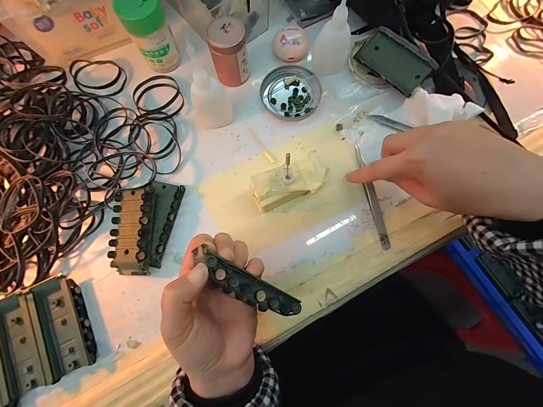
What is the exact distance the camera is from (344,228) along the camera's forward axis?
290 mm

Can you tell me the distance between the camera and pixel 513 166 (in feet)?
0.60

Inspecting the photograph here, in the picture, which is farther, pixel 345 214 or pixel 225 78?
pixel 225 78

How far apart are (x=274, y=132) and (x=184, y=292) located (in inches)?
8.78

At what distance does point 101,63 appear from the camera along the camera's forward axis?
34.8cm

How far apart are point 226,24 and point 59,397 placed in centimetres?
43.8

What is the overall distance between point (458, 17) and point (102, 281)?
0.59m

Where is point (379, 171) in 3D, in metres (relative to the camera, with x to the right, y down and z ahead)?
(0.102, -0.031, 0.235)

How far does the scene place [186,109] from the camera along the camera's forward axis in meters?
0.33

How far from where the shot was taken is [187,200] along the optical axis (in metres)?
0.30

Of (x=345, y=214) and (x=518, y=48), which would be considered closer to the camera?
(x=345, y=214)

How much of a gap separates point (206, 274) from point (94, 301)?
0.620 feet

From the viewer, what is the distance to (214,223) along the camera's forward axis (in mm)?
295

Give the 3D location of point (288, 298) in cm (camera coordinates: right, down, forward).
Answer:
(1.4, 8.0, 21.0)

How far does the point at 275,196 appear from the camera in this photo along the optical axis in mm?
266

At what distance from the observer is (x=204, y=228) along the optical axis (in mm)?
293

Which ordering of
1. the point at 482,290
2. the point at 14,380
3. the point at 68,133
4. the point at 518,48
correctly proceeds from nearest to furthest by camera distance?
1. the point at 14,380
2. the point at 68,133
3. the point at 518,48
4. the point at 482,290

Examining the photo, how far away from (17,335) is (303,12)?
53.2 cm

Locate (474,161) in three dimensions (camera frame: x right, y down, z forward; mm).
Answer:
(155, -32, 190)

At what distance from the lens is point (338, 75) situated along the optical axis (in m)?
0.34

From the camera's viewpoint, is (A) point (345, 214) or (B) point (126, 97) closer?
(A) point (345, 214)

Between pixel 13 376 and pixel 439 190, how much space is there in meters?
0.45

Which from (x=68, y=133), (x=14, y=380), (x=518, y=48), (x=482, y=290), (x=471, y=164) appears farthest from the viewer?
(x=482, y=290)
